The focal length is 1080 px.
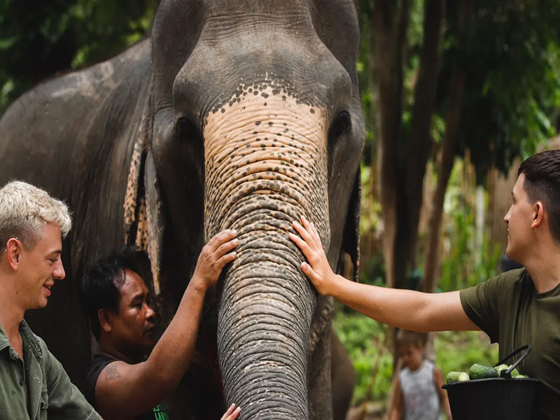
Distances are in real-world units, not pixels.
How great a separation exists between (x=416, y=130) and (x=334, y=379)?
195 cm

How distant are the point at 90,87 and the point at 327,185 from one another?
96.3 inches

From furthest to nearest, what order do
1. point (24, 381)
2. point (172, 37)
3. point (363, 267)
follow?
1. point (363, 267)
2. point (172, 37)
3. point (24, 381)

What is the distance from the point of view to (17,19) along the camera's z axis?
7571 millimetres

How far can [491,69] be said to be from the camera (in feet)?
24.0

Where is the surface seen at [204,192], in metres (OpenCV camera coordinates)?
(-0.28, -0.07, 4.02)

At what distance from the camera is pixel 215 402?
4.78m

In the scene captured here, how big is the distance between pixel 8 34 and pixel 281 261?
4687 millimetres

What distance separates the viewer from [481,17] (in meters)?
7.40

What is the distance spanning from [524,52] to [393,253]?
1.72 m

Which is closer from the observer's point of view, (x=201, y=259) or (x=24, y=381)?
(x=24, y=381)

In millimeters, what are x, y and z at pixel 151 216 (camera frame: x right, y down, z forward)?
(-538, 28, 4500)

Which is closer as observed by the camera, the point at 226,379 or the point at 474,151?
the point at 226,379

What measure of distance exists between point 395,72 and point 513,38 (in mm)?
944

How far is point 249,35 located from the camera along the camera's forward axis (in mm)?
4148

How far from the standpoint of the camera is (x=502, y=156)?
25.4 ft

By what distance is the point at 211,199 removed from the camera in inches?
151

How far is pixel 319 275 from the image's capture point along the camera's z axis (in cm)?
366

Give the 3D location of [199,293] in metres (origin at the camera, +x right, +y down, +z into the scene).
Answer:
(-0.28, 0.28, 3.66)

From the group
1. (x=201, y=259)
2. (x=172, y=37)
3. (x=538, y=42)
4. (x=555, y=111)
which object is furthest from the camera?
(x=555, y=111)

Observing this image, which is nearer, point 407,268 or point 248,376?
point 248,376

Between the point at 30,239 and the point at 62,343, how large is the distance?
301cm

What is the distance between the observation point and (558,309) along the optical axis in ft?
10.5
